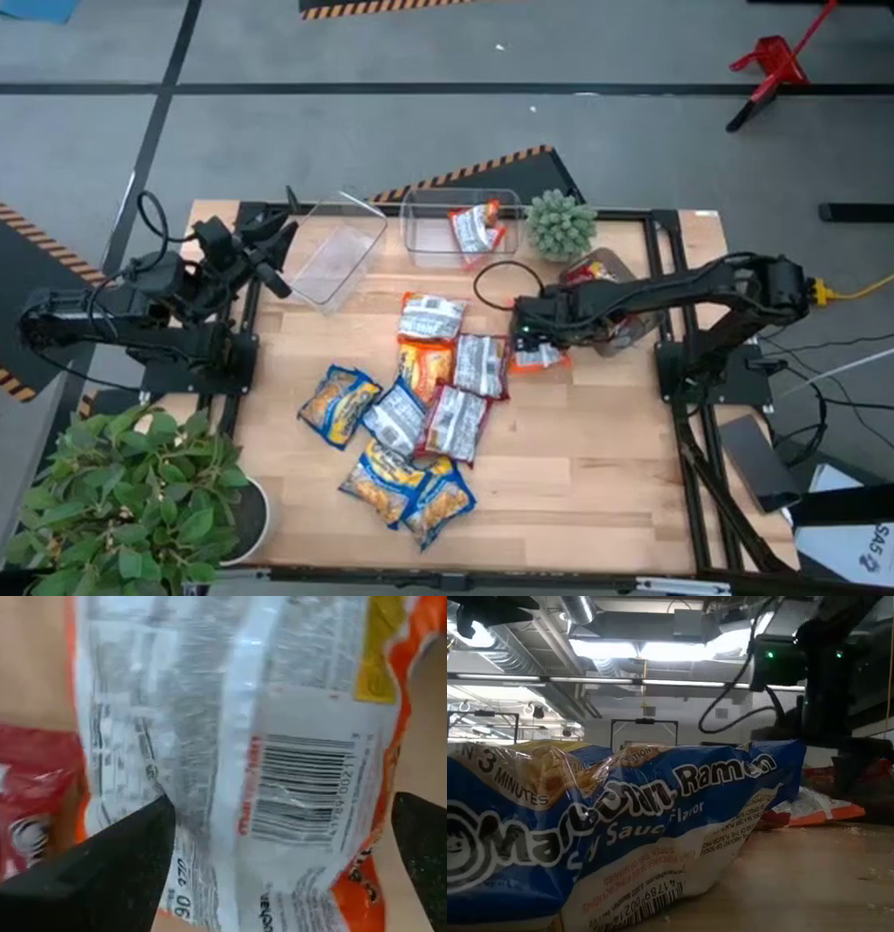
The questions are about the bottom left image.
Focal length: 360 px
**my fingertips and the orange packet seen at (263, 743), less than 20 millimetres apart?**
no

